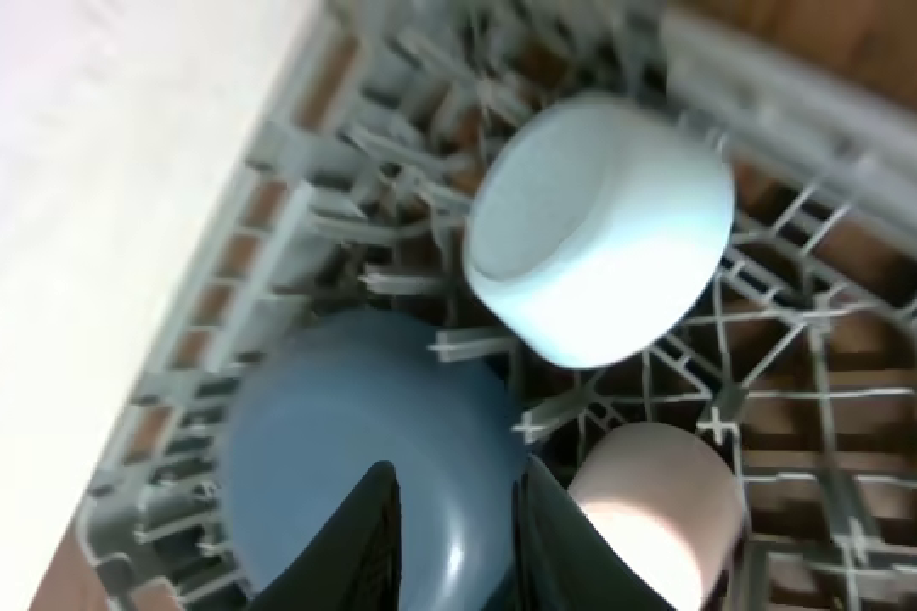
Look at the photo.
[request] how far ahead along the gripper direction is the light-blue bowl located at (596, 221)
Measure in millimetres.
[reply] It's 122 millimetres.
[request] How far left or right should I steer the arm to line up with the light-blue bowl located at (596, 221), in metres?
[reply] Close to 0.054 metres right.
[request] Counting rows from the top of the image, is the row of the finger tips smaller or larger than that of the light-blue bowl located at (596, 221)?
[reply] The row number is larger for the finger tips.
